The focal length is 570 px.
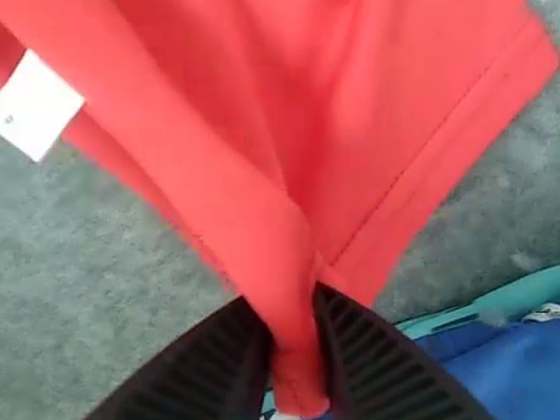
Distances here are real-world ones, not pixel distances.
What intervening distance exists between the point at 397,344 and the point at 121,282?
13.3 cm

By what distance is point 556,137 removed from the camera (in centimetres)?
19.5

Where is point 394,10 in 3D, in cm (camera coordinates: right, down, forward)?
(3.4, -5.9, 16.6)

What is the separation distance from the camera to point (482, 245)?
0.695 feet

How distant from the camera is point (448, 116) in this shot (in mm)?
179

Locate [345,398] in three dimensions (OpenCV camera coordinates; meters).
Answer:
(0.011, 0.030, 0.094)

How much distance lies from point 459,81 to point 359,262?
6.7 cm

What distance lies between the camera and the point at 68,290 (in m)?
0.213

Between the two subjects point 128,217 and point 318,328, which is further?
point 128,217

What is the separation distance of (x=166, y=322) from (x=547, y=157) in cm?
15.2

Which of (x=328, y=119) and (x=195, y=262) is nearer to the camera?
(x=328, y=119)

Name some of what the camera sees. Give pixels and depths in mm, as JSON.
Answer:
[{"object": "blue shirt", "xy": [517, 395], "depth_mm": 191}, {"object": "red shirt", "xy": [260, 49], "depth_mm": 171}]

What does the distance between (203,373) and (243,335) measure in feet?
0.045

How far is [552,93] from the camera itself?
189 mm

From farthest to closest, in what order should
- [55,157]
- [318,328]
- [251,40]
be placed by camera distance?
[55,157], [251,40], [318,328]

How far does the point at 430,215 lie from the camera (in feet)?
0.677

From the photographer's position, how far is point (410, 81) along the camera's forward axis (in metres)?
0.174

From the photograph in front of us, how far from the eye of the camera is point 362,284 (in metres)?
0.194
